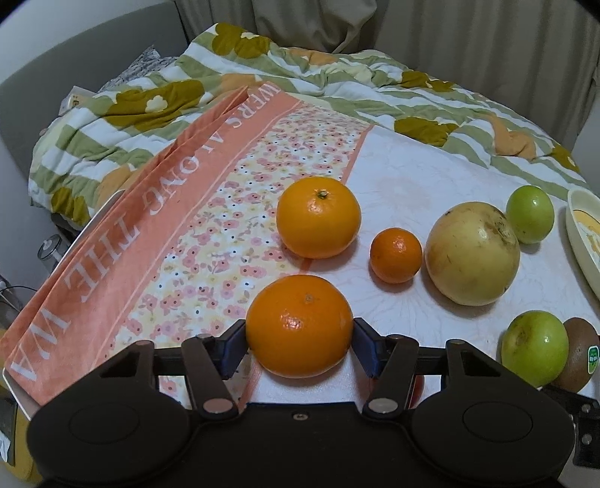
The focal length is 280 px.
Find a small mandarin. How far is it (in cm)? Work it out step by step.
Pixel: (396, 256)
Opposite edges: (396, 227), (396, 284)
Size in the image = 284 - 227 = 57 px
True size: about 3.7 cm
Depth = focal length * true size / size in the image = 280 * 3.7 / 57 = 18.2 cm
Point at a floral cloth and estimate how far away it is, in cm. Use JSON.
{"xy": [209, 240], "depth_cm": 21.4}
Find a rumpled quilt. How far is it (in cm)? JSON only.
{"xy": [233, 75], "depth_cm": 73.7}
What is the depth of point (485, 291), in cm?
14.9
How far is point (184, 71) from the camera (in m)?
0.78
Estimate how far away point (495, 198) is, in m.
0.24
